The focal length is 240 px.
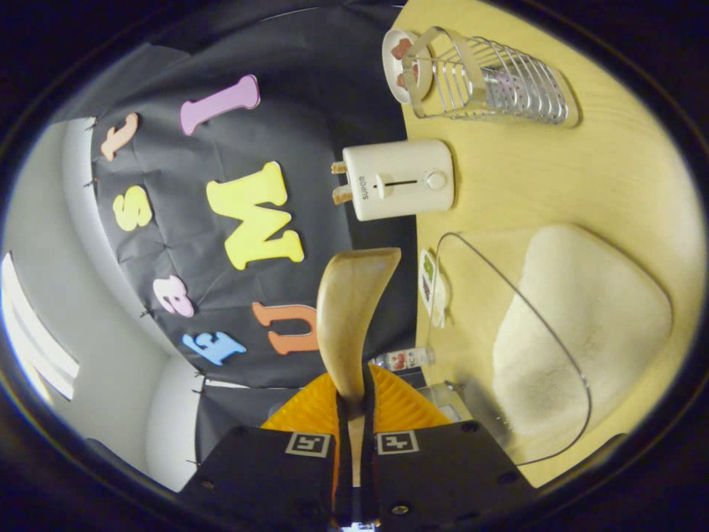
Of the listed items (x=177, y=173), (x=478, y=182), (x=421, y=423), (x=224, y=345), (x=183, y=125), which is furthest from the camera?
(x=224, y=345)

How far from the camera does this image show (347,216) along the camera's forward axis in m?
0.676

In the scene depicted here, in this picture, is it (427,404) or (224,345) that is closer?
(427,404)

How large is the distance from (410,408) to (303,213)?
67.1cm

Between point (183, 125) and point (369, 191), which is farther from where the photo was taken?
point (183, 125)

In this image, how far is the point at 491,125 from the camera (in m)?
0.199

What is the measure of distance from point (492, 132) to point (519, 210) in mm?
113

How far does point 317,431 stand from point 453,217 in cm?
40.7

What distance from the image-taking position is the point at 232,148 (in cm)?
56.5

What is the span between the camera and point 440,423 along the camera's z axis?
0.237 ft

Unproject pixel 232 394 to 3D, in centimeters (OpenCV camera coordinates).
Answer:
(-68.5, 81.2, 101.6)

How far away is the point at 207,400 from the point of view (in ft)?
3.254

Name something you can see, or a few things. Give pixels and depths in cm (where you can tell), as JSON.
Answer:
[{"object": "rice container", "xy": [579, 324]}, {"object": "wooden spoon", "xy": [350, 311], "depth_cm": 9.0}]

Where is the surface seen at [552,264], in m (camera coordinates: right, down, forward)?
(0.181, -0.003, 0.161)

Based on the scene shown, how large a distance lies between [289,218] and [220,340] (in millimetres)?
735

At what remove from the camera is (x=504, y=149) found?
7.87 inches

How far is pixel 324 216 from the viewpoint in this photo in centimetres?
68.1

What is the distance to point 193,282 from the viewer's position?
0.818 metres
